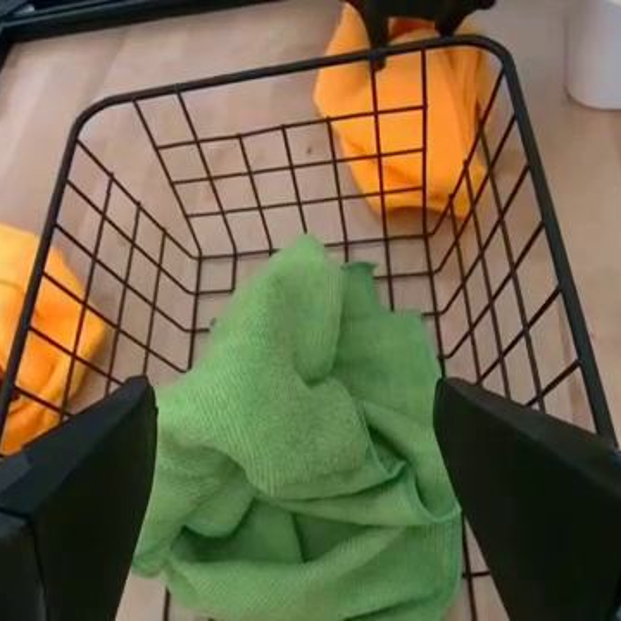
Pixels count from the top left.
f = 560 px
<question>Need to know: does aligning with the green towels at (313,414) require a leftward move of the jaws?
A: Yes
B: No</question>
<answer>B</answer>
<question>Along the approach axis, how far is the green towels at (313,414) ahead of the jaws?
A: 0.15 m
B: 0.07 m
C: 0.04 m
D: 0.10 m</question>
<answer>D</answer>
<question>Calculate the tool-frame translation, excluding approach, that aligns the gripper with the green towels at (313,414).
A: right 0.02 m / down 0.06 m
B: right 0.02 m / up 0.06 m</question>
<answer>A</answer>
